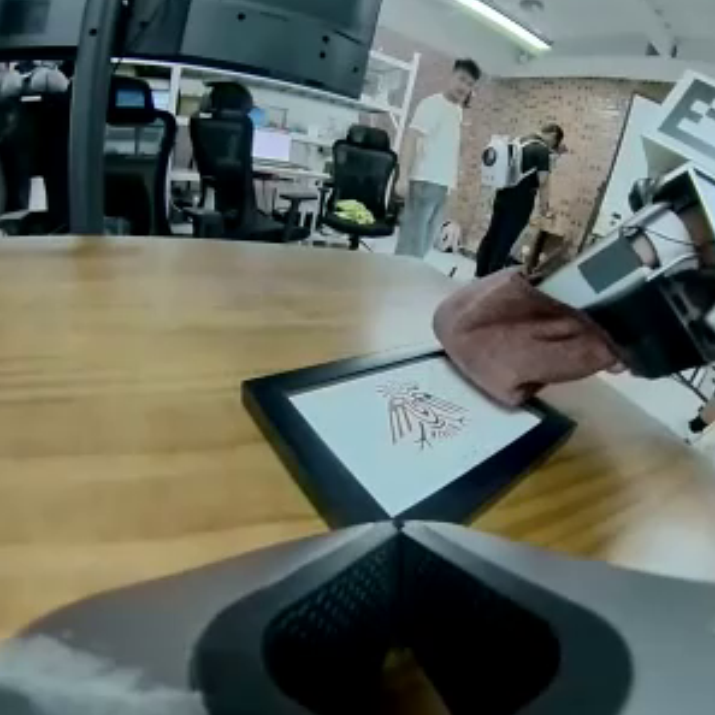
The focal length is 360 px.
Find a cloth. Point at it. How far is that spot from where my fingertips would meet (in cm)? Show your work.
Where the fingertips would meet: at (406, 504), depth ~ 11.0 cm
Cloth: at (506, 335), depth ~ 20.0 cm
Ahead = object depth - fingertip depth = 20.0 - 11.0 = 9.0 cm
Right of the fingertips ~ 6.3 cm
Down from the fingertips ~ -5.5 cm
Distance = sqrt(ahead**2 + right**2 + down**2) = sqrt(9.0**2 + 6.3**2 + (-5.5)**2) = 12.3 cm
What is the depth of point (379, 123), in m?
3.160
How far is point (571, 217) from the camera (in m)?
3.287
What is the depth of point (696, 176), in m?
0.137
